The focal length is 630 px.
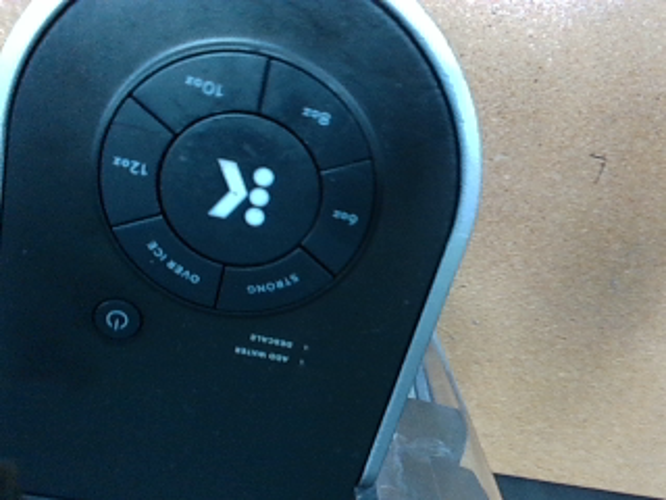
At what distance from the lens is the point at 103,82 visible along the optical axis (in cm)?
14.2

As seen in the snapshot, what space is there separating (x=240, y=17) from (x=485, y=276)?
0.411m

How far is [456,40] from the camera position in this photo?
44.2 centimetres

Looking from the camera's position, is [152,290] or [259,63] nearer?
[259,63]

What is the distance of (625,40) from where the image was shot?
1.475ft

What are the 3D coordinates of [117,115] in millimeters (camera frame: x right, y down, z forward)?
(-51, -30, 145)

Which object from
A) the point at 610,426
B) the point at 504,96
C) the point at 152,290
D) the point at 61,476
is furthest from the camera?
the point at 610,426

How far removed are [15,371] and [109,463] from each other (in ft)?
0.124

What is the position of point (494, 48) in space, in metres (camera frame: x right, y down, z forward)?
(0.105, -0.139, 0.446)

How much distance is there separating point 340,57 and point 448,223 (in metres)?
0.049

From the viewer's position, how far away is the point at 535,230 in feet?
1.656

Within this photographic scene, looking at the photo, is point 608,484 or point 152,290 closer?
point 152,290

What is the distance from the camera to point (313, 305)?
168 millimetres

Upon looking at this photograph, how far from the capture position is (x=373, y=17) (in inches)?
5.57

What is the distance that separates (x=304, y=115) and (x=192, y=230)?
0.039 meters

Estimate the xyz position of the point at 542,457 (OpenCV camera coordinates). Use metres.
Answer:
(0.186, 0.196, 0.602)

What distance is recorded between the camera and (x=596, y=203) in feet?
1.636

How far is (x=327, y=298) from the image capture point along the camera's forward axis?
0.551 ft

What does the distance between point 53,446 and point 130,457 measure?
0.021 metres

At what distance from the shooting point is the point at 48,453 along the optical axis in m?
0.180

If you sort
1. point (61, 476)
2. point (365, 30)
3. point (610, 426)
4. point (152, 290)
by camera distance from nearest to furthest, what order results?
point (365, 30), point (152, 290), point (61, 476), point (610, 426)

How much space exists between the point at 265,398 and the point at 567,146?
0.373 m

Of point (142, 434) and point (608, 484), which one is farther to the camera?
point (608, 484)
